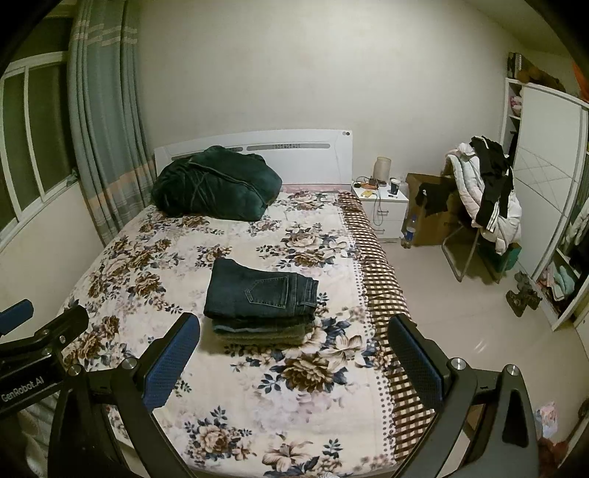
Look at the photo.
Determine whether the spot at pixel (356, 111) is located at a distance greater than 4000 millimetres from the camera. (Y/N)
N

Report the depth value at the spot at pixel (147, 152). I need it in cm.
171.5 centimetres, roughly.

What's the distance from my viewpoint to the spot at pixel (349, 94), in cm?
About 151.7 centimetres.

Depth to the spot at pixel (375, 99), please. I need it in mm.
Estimated at 1520 millimetres.

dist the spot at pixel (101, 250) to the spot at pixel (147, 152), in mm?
About 1041 millimetres.

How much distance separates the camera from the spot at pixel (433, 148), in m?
1.732 metres from the camera.

